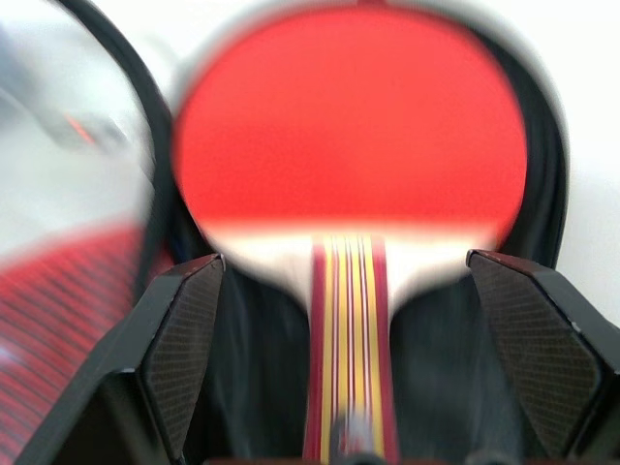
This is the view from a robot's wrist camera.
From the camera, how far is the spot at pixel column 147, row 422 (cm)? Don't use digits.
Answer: Six centimetres
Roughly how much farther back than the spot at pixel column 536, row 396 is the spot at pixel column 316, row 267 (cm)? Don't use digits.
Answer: Seven centimetres
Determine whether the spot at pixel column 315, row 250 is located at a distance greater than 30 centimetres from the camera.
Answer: No
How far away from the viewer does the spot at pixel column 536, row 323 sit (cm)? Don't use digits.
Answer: Seven centimetres
